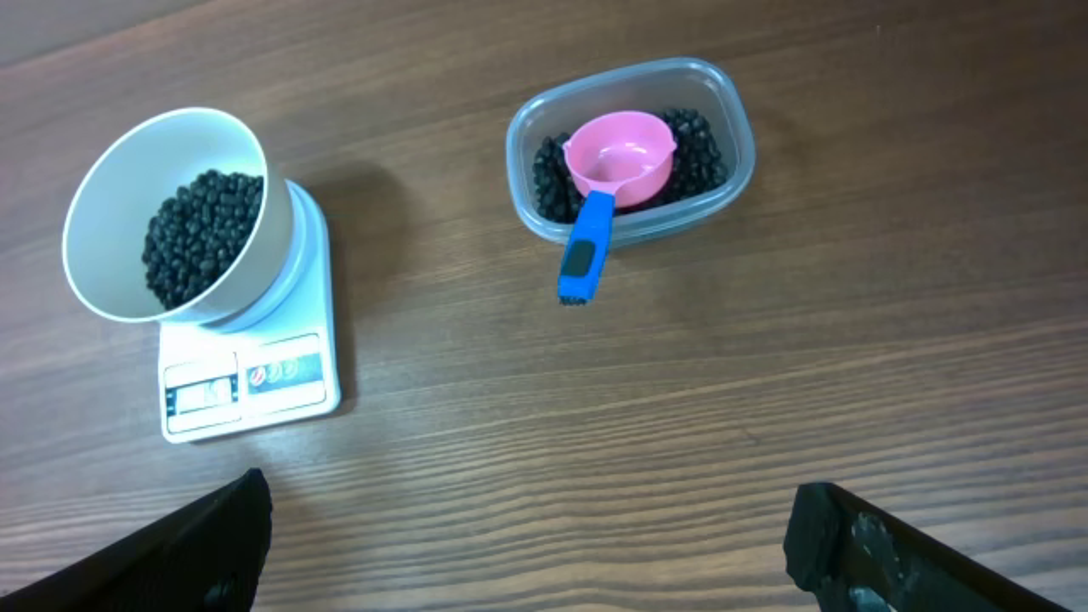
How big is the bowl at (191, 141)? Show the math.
Physical span ~ 16.7 cm
Edges: (68, 215), (291, 215)
Apparent span = 291 - 68 = 223 px
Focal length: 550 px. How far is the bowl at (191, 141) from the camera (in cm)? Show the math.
Distance = focal length * physical span / apparent span = 550 * 16.7 / 223 = 41.2 cm
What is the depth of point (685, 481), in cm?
37.0
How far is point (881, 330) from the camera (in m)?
0.37
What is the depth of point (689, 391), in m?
0.39
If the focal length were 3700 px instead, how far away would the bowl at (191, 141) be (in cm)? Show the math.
Distance = focal length * physical span / apparent span = 3700 * 16.7 / 223 = 277.1 cm
